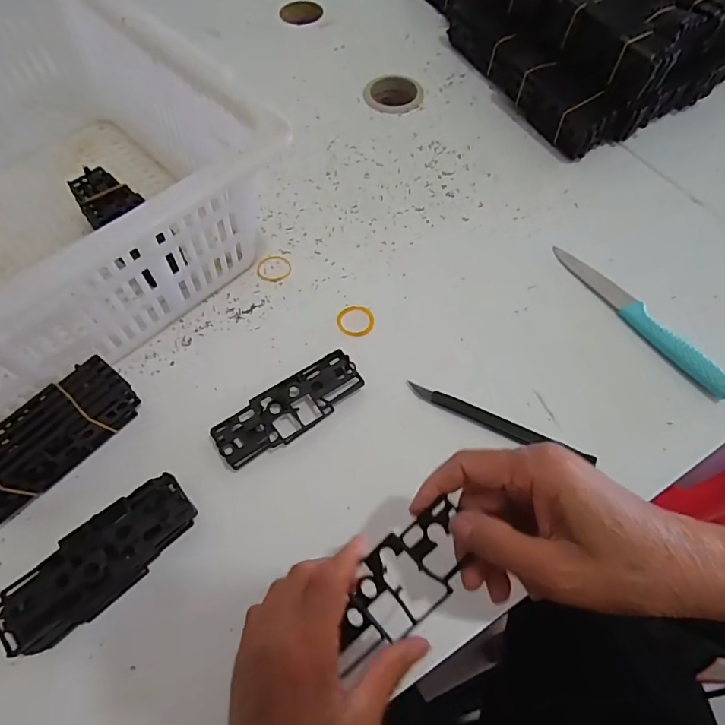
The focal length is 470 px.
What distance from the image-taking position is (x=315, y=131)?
536 millimetres

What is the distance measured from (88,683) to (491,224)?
0.49m

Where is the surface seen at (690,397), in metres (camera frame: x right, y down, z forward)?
(0.265, 0.028, 0.387)

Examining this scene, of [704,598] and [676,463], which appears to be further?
[676,463]

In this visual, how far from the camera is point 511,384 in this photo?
0.39 metres

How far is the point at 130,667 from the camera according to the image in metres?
0.29

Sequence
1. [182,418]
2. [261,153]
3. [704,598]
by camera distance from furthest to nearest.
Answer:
[182,418] > [261,153] > [704,598]

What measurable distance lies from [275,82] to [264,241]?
249 millimetres

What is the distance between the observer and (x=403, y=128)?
21.26 inches

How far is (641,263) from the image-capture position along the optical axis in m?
0.44

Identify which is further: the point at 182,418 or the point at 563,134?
the point at 563,134

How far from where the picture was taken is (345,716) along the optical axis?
0.699 feet

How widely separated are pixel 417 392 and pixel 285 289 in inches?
6.18

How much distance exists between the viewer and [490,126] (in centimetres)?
54.0

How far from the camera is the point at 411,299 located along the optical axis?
42.8 cm

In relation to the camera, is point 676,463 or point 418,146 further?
point 418,146

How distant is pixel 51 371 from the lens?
346 millimetres

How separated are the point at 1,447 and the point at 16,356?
2.68 inches

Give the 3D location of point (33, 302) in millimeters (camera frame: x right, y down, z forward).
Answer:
(-206, -38, 290)

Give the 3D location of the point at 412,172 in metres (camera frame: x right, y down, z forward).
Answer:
(0.053, -0.201, 0.506)

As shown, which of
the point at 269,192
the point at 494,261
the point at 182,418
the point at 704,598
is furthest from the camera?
the point at 269,192

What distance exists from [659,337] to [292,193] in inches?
14.49

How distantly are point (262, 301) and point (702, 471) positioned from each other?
2.822 ft
